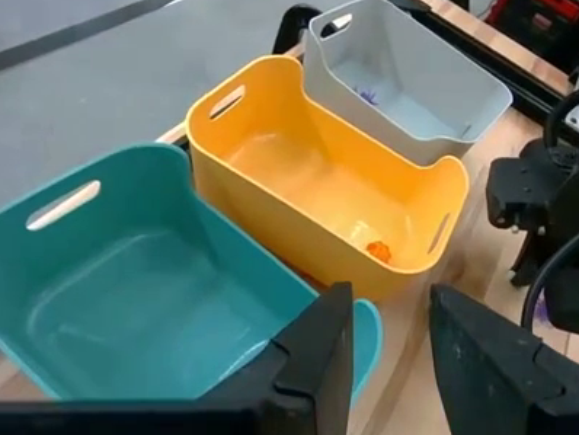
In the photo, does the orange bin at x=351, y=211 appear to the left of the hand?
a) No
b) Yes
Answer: b) Yes
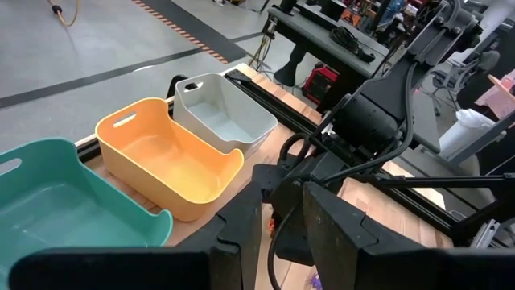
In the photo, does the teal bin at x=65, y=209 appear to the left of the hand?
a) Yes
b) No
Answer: a) Yes
